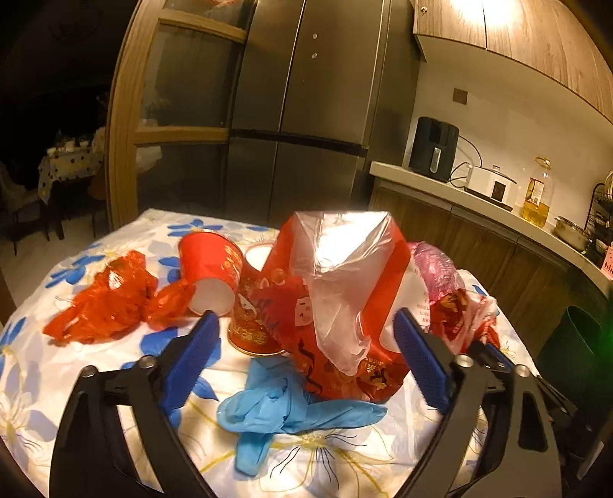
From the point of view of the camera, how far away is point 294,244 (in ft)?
0.393

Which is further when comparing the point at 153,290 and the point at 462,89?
the point at 462,89

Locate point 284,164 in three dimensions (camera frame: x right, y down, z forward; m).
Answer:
(-0.080, -0.346, 0.907)

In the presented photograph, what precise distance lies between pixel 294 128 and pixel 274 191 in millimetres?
278

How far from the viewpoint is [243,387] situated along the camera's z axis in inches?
6.18

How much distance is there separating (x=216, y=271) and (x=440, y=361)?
190mm

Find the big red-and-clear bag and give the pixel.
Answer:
[337,291]

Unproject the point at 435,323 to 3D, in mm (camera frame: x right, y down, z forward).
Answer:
(122, 68, 190)

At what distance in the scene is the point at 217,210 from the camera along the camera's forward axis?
1.267 metres

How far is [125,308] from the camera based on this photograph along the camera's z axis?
0.508ft

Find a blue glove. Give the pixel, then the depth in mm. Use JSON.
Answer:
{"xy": [284, 410], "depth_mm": 119}

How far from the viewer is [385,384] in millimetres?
157

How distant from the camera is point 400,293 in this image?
0.129m

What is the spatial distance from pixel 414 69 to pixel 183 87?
1.199 meters

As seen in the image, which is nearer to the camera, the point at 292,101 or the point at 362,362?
the point at 362,362

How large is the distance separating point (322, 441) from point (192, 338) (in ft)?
0.401

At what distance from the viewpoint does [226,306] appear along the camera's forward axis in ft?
0.712

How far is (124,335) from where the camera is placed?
0.509ft

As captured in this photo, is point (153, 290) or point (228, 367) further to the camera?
point (153, 290)
